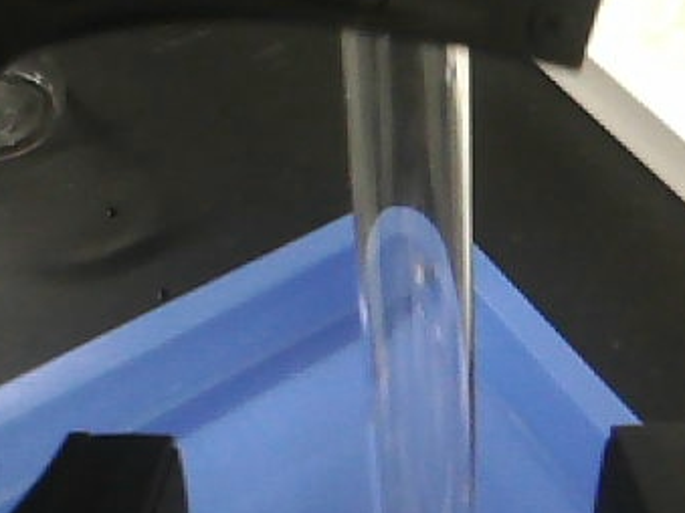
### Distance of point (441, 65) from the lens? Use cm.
13.6cm

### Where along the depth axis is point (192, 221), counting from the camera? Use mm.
448mm

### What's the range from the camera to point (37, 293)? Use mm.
419mm

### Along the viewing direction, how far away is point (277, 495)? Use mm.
369mm

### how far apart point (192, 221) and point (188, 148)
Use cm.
4.5cm

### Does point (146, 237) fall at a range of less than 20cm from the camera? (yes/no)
No

